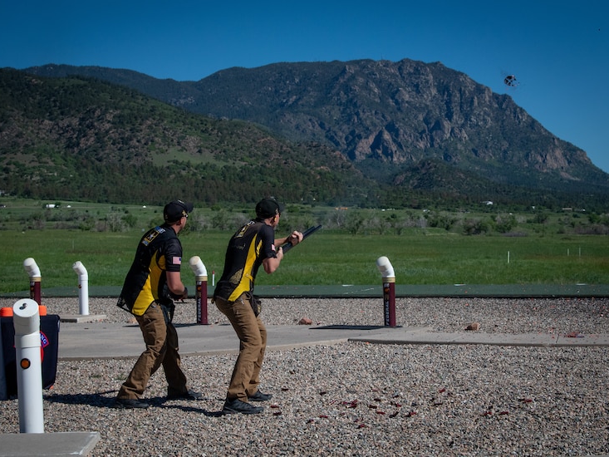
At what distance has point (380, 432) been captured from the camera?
23.7 ft

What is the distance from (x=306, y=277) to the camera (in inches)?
1215

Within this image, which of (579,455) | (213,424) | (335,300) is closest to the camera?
(579,455)

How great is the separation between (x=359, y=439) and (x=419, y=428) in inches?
25.0

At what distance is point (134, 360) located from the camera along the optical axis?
1116cm

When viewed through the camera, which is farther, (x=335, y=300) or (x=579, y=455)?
(x=335, y=300)

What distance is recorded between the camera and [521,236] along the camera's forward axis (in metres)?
77.2

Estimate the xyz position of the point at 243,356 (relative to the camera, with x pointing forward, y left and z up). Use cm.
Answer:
(793, 56, -116)

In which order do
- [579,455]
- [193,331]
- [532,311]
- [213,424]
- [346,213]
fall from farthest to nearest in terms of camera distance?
1. [346,213]
2. [532,311]
3. [193,331]
4. [213,424]
5. [579,455]

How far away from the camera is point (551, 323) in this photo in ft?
50.1

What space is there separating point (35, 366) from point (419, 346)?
636 centimetres

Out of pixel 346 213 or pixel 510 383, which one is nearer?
pixel 510 383

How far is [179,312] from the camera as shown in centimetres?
1824

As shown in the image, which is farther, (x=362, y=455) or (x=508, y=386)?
(x=508, y=386)

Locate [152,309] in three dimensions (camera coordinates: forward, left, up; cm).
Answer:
(804, 140, -75)

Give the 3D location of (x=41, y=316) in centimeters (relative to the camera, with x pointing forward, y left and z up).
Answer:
(912, 276, -92)

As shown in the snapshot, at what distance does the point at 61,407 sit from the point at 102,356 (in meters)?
2.96

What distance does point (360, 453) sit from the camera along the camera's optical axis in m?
6.57

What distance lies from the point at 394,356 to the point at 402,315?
6252mm

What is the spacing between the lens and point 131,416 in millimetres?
7930

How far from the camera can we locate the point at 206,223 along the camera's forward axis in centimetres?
7756

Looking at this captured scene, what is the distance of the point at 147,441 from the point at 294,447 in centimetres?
121

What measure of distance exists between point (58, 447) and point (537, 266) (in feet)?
110
